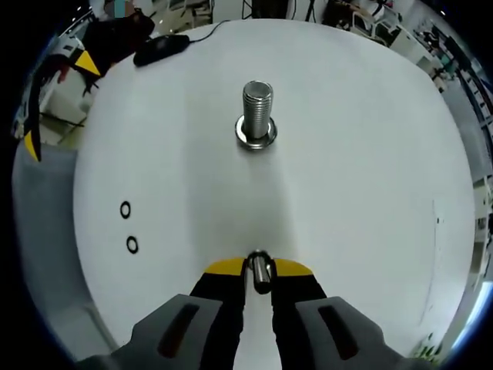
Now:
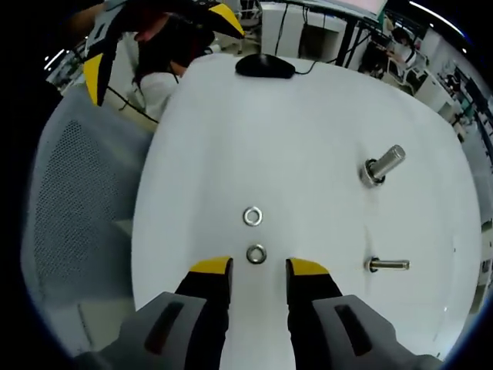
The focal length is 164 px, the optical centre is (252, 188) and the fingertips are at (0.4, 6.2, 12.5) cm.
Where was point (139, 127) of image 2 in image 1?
[70, 153]
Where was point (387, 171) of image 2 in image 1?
[263, 125]
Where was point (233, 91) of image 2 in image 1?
[131, 86]
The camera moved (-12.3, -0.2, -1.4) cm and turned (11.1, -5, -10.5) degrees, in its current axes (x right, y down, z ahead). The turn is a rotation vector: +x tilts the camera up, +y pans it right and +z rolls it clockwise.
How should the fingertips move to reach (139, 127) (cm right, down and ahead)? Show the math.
In image 1: (70, 153)
Lens distortion: too large to triangulate
Depth: about 18.9 cm
Right of the camera: about -16.7 cm
Down from the camera: about -9.0 cm
From the fingertips = (right, down, depth) - fingertips = (-16.7, -9.0, 18.9) - (0.4, 6.2, 12.5) = (-17.1, -15.2, 6.4) cm
Is that point where the fingertips would close? no
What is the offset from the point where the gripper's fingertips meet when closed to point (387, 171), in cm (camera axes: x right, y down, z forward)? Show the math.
In image 1: (263, 125)
Lens distortion: too large to triangulate
Depth: about 13.4 cm
Right of the camera: about 14.8 cm
Down from the camera: about -1.8 cm
From the fingertips = (right, down, depth) - fingertips = (14.8, -1.8, 13.4) - (0.4, 6.2, 12.5) = (14.4, -8.0, 0.9) cm
Is that point where the fingertips would close? no
